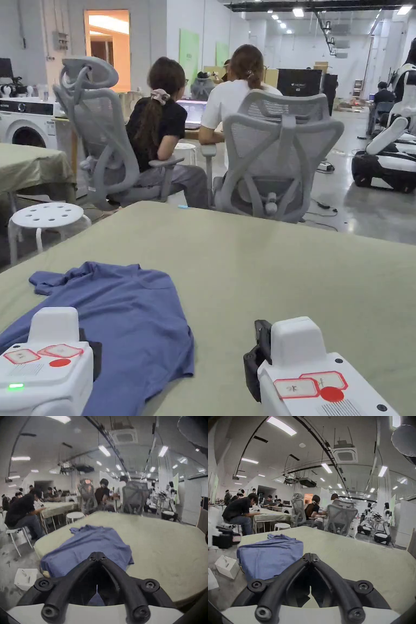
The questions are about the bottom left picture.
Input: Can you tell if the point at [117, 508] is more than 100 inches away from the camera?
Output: no
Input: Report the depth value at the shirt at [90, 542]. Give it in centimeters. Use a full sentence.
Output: The depth of the shirt at [90, 542] is 51.6 centimeters.
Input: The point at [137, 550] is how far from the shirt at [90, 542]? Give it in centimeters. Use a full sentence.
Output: The direct distance between the shirt at [90, 542] and the point at [137, 550] works out to 32.2 centimeters.
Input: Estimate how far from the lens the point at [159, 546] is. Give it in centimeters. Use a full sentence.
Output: The point at [159, 546] lies at roughly 44.7 centimeters from the camera.
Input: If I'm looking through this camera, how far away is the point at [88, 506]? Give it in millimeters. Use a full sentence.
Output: In camera coordinates, the point at [88, 506] has a depth of 1591 millimeters.
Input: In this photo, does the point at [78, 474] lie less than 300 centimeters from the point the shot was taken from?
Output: no
